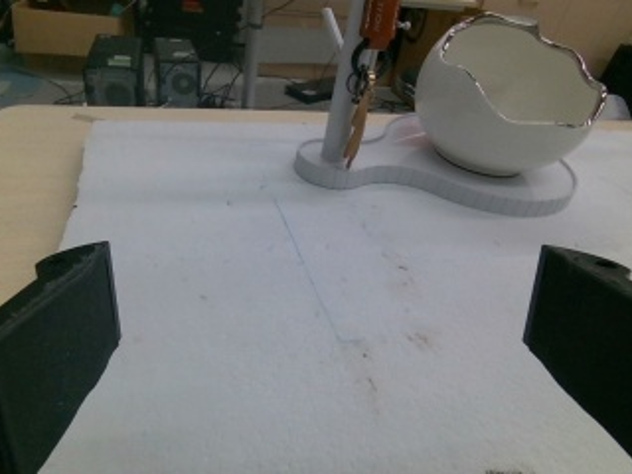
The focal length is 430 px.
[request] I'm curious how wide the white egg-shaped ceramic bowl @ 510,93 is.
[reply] 125 millimeters
